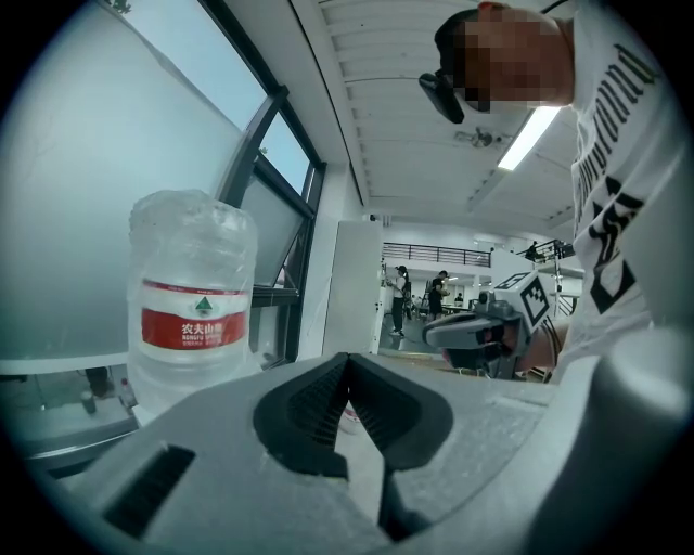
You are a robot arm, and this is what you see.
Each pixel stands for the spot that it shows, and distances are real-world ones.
[INFO] the point at (389,379) → the point at (322,246) length: 1.56 m.
[INFO] the point at (332,230) → the point at (467,189) length: 2.26 m.
[INFO] the point at (426,202) → the point at (336,207) length: 2.00 m.
[INFO] the point at (361,218) depth (from camera): 2.88 m.
[INFO] the point at (332,230)-the point at (467,189) closer to camera: The point at (332,230).
[INFO] depth at the point at (322,246): 1.57 m.
